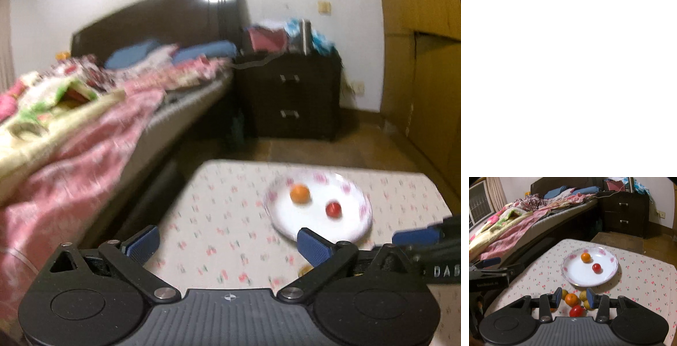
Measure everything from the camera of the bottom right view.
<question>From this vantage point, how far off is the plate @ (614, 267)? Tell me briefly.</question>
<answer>I'd estimate 27.7 cm.</answer>
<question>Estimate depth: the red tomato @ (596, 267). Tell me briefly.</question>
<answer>Around 29.3 cm.</answer>
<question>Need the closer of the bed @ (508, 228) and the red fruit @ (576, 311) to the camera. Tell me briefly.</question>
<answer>The red fruit is nearer the lens.</answer>
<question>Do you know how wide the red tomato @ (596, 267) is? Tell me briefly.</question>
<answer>That'd be about 2.8 cm.</answer>
